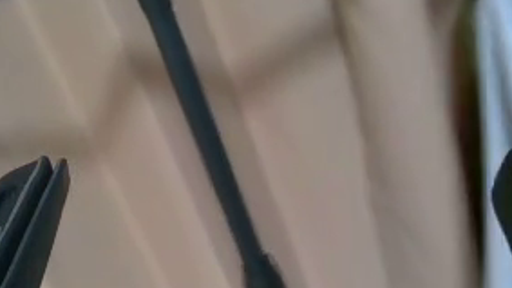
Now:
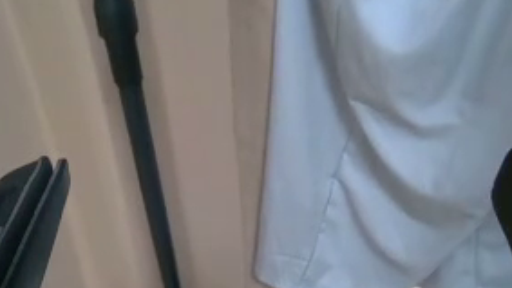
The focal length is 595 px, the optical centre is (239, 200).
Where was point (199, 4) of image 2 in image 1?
[329, 230]
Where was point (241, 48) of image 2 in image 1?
[378, 262]
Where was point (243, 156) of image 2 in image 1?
out of view
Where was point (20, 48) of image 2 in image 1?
out of view
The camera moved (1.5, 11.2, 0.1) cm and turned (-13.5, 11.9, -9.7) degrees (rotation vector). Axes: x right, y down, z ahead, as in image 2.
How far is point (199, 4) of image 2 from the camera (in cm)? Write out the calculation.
Match in image 1: (329, 230)
Lens distortion: small
Without the rotation = (329, 230) rotated by (13.5, -11.9, 9.7) degrees = (211, 93)
Shift in y = 93 - 4 = 89 px
Pixels from centre = 93 - 200 = -107 px
Depth = (focal length * move down - pixels from centre * move ahead) / shift = (595 * 11.2 - (-107) * 0.1) / 89 = (6664 - (-10.7)) / 89 = 6674.7 / 89 = 75.0 cm
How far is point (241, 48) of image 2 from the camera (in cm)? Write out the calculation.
Match in image 1: (378, 262)
Lens distortion: small
Without the rotation = (378, 262) rotated by (13.5, -11.9, 9.7) degrees = (252, 133)
Shift in y = 133 - 48 = 85 px
Pixels from centre = 133 - 200 = -67 px
Depth = (focal length * move down - pixels from centre * move ahead) / shift = (595 * 11.2 - (-67) * 0.1) / 85 = (6664 - (-6.7)) / 85 = 6670.7 / 85 = 78.5 cm
